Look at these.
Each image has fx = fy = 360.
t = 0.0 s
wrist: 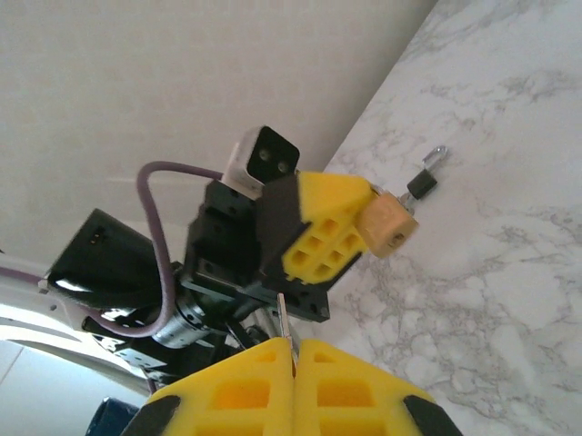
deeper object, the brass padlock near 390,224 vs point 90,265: point 90,265
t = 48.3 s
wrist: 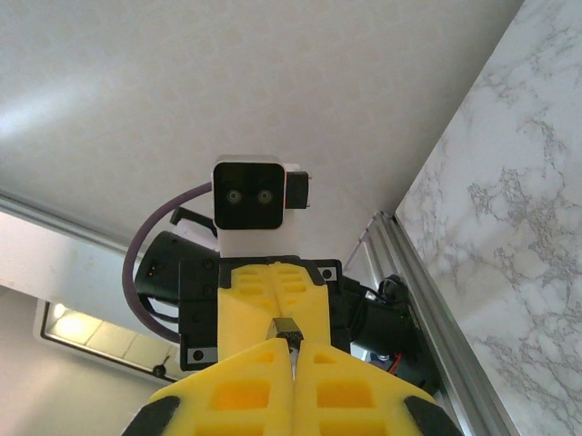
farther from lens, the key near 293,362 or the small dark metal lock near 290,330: the small dark metal lock
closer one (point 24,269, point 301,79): point 301,79
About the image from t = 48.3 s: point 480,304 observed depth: 34.9 cm
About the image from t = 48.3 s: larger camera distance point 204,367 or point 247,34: point 247,34
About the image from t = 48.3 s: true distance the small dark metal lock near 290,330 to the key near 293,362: 3.7 cm
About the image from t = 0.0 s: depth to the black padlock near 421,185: 38.6 cm
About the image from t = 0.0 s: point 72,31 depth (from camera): 55.3 cm
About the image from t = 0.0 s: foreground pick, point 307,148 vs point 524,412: point 524,412
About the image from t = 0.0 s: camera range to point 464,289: 29.1 cm
